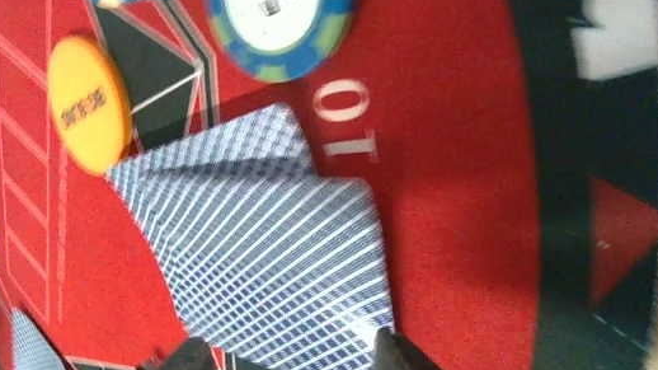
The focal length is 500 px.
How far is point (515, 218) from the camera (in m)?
0.09
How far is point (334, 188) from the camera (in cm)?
11.5
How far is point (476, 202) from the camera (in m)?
0.10
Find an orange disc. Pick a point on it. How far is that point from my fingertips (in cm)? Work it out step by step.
Where the fingertips would meet: at (295, 362), depth: about 9.6 cm
Orange disc: at (88, 104), depth: about 17.1 cm
Ahead = object depth - fingertip depth = 17.1 - 9.6 = 7.5 cm
Right of the fingertips: about -7.1 cm
Down from the fingertips: about -6.3 cm
Straight-line distance = sqrt(ahead^2 + right^2 + down^2) = sqrt(7.5^2 + (-7.1)^2 + (-6.3)^2) = 12.1 cm
